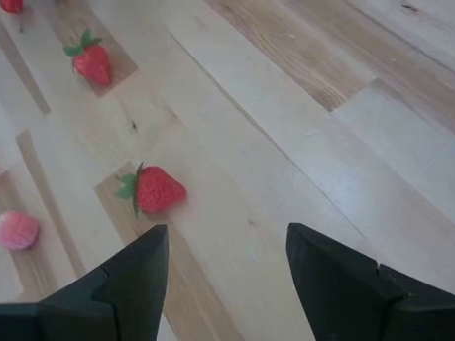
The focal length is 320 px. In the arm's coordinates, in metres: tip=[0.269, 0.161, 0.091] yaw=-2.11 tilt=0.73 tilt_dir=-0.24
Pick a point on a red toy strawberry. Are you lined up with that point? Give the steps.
Red toy strawberry: at (90, 55)
Going straight down, the gripper lands at: (259, 262)
Offset right in the picture ≈ -0.133 m
Offset up in the picture ≈ 0.177 m
Picture right, in the arm's axes = (cos(yaw), sin(yaw)) = (cos(-2.11), sin(-2.11)) = (-0.513, -0.858)
Picture up, in the arm's axes = (-sin(yaw), cos(yaw)) = (0.858, -0.513)
Move = offset right × picture right + offset up × picture up = -0.133 × (-0.513, -0.858) + 0.177 × (0.858, -0.513) = (0.220, 0.023) m
Goal = tip + move = (0.269, 0.161) + (0.220, 0.023) = (0.489, 0.184) m
Distance to move = √(0.220² + 0.023²) = 0.221 m
Lined up (within 0.02 m)? 0.221 ≥ 0.02, so no
